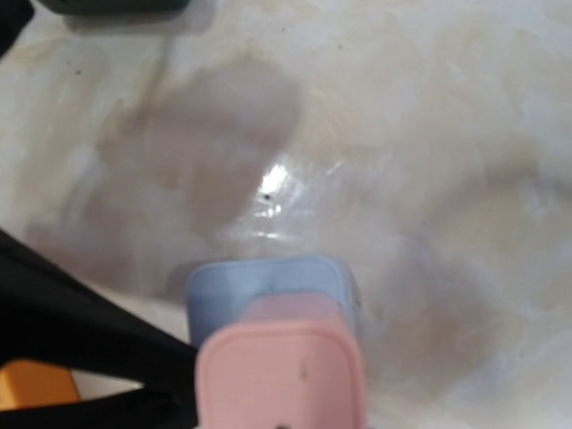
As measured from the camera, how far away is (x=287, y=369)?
72 millimetres

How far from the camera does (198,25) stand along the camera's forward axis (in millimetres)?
157

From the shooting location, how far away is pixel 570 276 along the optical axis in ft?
0.447

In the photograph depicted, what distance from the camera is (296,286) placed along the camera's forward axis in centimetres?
11.5

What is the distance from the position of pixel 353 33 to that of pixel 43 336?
5.18 inches

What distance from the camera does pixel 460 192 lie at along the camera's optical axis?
0.468 ft

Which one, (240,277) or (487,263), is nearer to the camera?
(240,277)

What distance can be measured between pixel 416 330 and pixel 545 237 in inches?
2.04

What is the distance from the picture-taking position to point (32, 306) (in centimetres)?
6.6

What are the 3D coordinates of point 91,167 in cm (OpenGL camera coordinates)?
(-7.0, 1.7, -15.8)

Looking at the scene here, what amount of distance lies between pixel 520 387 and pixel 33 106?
0.202m

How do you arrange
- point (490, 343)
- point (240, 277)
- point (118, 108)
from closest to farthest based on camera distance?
point (240, 277) → point (490, 343) → point (118, 108)

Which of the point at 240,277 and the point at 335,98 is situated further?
the point at 335,98

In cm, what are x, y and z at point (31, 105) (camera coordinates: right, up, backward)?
(-9.9, 4.2, -16.4)

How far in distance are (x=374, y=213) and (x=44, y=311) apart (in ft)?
0.339

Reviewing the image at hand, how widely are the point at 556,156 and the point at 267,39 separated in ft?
0.345

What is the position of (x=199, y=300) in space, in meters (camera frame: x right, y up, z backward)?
(-0.022, -0.022, -0.117)

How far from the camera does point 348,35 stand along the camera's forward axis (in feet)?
0.494

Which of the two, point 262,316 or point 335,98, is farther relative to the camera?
point 335,98

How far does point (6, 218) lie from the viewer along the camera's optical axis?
0.529 ft

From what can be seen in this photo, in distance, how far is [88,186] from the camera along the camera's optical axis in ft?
0.518

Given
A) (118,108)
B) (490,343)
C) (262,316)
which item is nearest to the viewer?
(262,316)

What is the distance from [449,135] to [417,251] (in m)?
0.039
